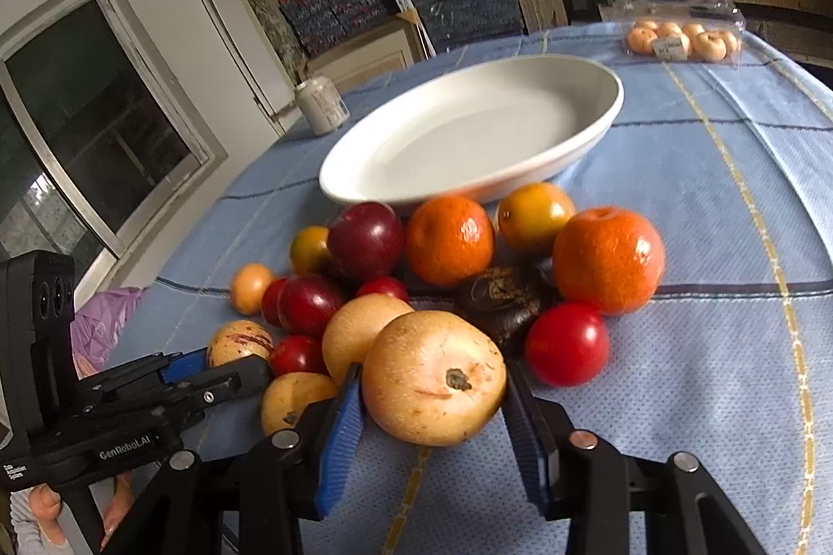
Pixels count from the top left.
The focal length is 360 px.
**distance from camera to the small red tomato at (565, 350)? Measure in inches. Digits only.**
4.5

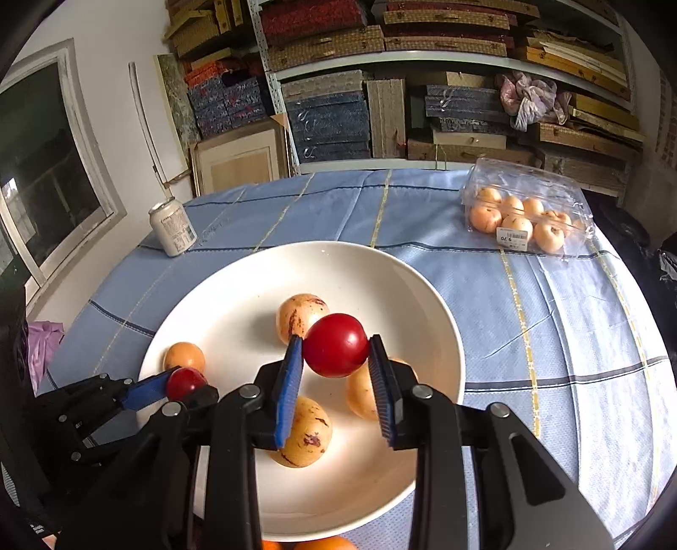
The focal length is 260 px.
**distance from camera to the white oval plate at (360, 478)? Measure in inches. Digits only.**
4.7

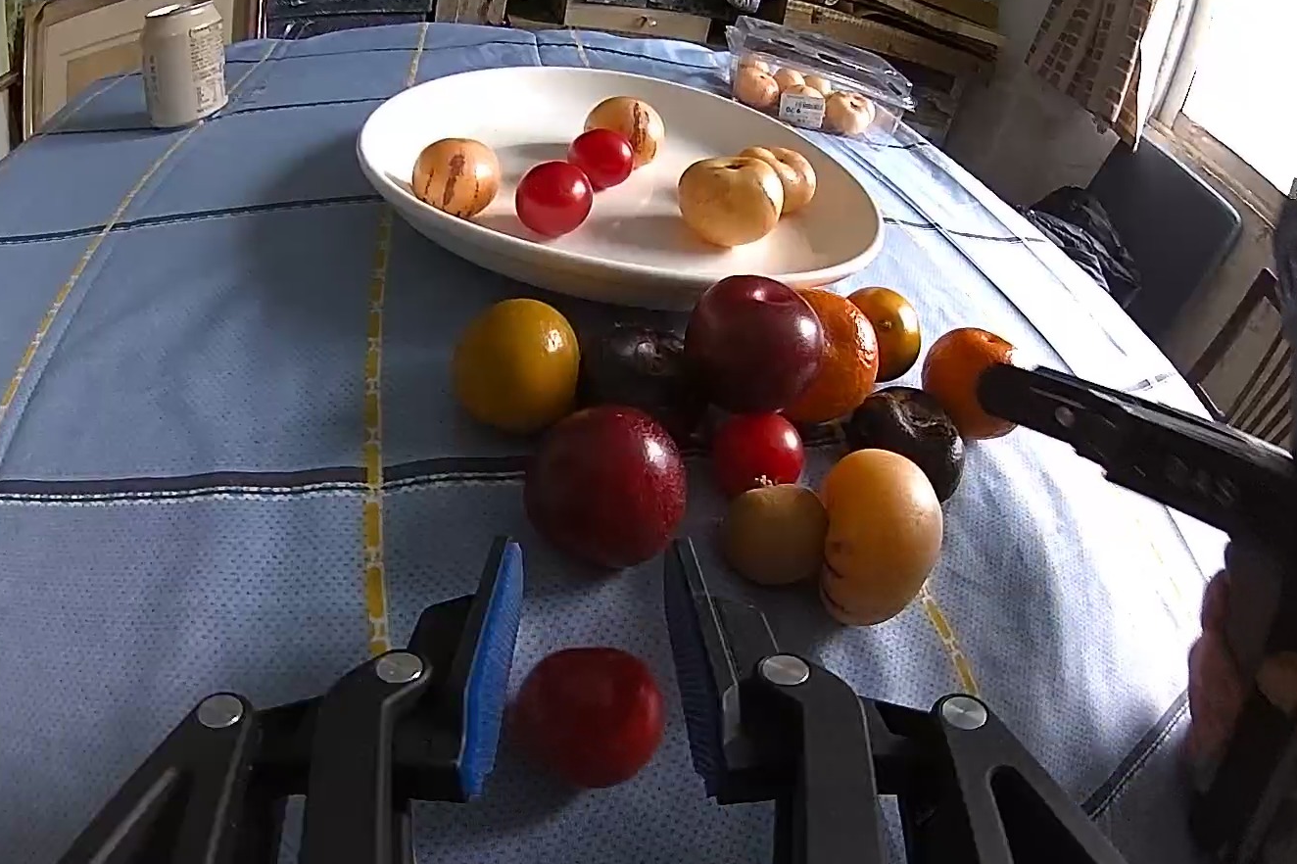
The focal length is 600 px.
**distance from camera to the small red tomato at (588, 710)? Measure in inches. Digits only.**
4.0

